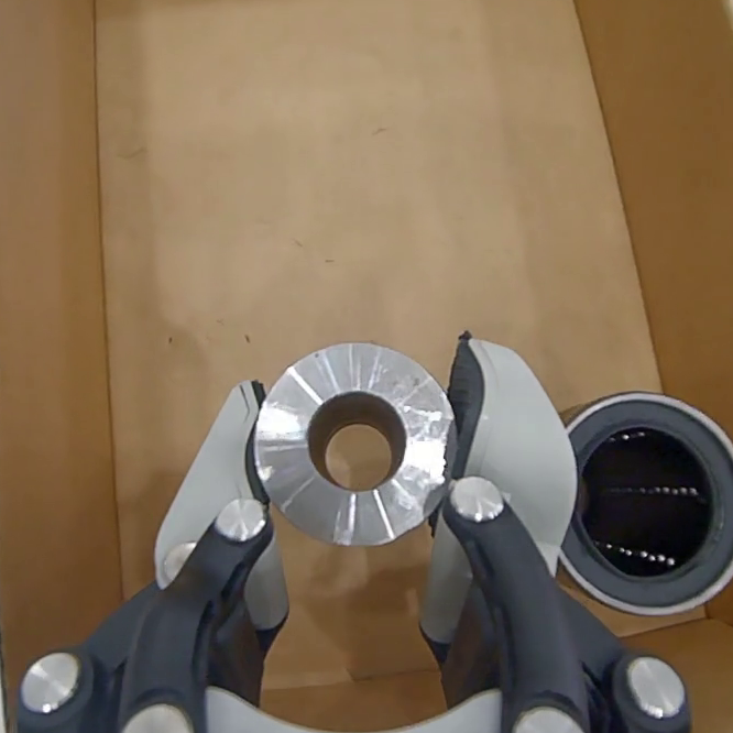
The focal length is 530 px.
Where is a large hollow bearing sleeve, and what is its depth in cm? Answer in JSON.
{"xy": [348, 383], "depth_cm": 10.9}
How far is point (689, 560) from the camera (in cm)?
12.0
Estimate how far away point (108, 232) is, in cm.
19.5
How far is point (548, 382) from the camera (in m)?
0.20
